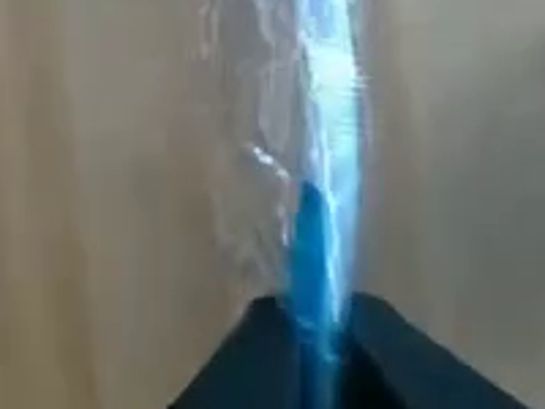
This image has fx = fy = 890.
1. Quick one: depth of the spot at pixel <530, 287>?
106 millimeters
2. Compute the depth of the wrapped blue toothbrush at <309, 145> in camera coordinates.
103 millimeters
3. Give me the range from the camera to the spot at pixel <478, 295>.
107 millimeters
